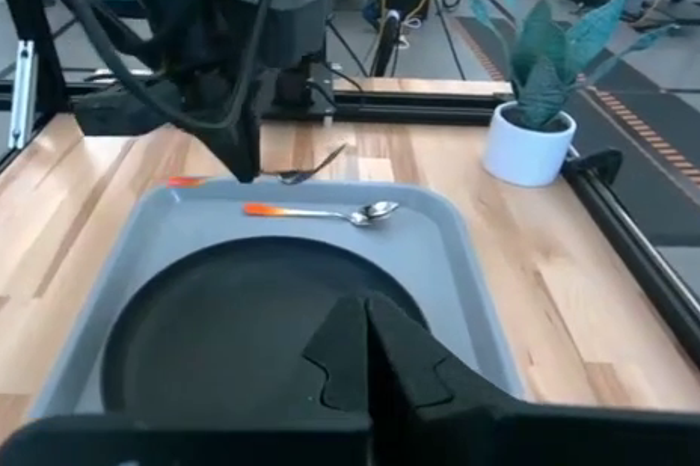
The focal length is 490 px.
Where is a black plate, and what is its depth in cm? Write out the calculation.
Position in the image: (219, 321)
Opposite edges: (103, 390), (365, 260)
Size in the image = √((365 - 103)² + (390 - 260)²) = 292 px
Real size ≈ 23.8 cm
Distance = focal length · real size / size in the image = 490 · 23.8 / 292 = 39.9 cm
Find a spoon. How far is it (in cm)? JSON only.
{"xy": [377, 210], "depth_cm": 55.8}
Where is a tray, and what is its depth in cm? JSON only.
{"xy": [186, 220], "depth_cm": 54.4}
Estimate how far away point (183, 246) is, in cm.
51.0
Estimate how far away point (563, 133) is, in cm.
58.4
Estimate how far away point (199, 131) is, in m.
0.285
